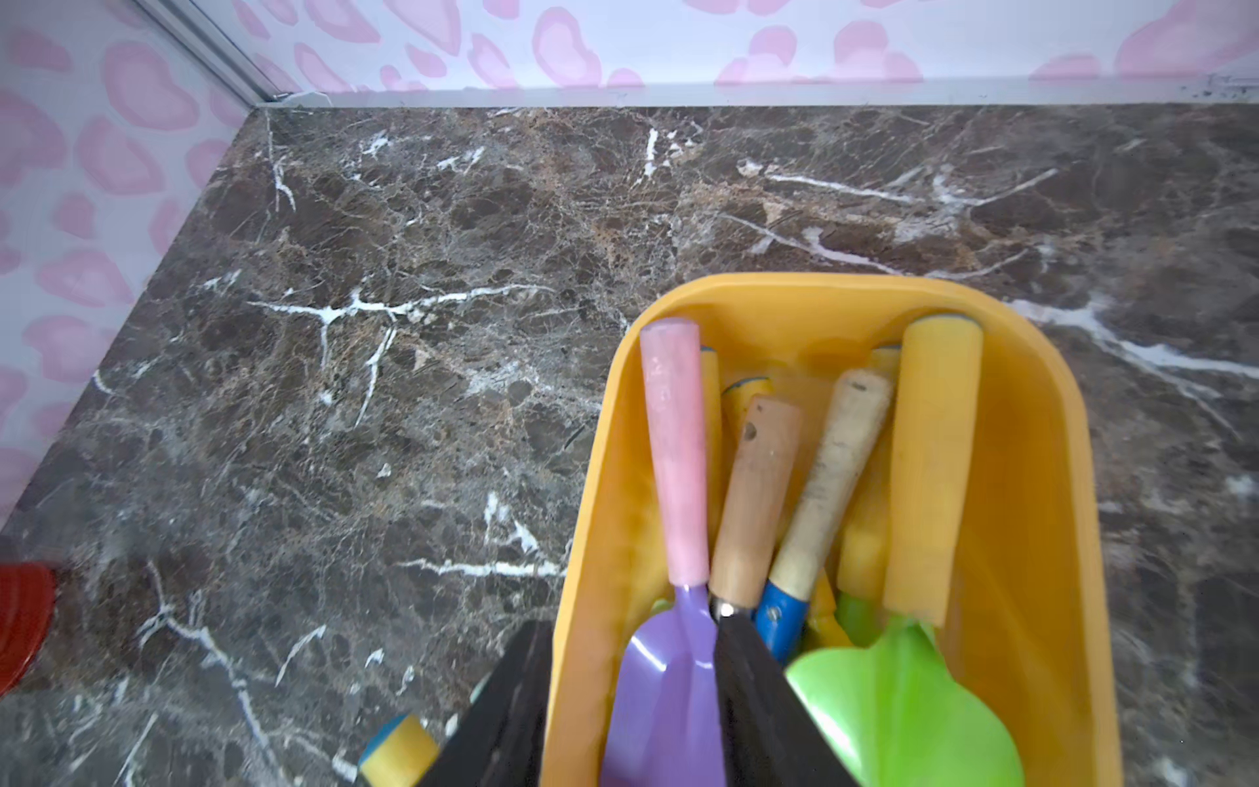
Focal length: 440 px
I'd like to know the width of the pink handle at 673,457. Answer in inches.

Side to side, the width of the pink handle at 673,457 is about 0.9 in.

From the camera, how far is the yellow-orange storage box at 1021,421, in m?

The distance between the lens and the yellow-orange storage box at 1021,421 is 0.161 m.

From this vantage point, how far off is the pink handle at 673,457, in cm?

The estimated depth of the pink handle at 673,457 from the camera is 17.9 cm.

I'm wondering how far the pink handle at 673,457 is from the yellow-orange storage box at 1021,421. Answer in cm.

The distance of the yellow-orange storage box at 1021,421 from the pink handle at 673,457 is about 12.7 cm.

